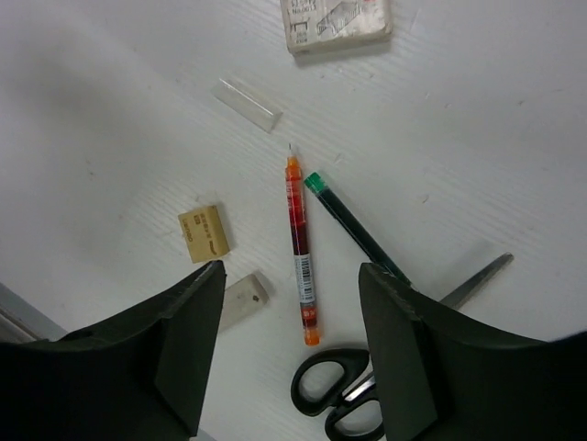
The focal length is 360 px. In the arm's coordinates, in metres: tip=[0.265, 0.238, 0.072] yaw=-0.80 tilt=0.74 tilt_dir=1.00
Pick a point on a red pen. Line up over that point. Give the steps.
Red pen: pixel (294, 184)
Spot straight below the gripper: (316, 237)
Gap right in the image ≈ -0.012 m
Gap up in the image ≈ 0.032 m
Image right, in the arm's axes = (cos(yaw), sin(yaw)) = (cos(-0.80), sin(-0.80)) = (0.697, -0.717)
Image up, in the arm's axes = (-sin(yaw), cos(yaw)) = (0.717, 0.697)
Move = gap right · image right + gap up · image up = -0.012 · (0.697, -0.717) + 0.032 · (0.717, 0.697) = (0.015, 0.031) m
Target = tip + move = (0.265, 0.238) + (0.015, 0.031) = (0.280, 0.269) m
Distance to move = √(0.015² + 0.031²) = 0.034 m
Lined up to begin with (within 0.02 m)? 0.034 ≥ 0.02, so no
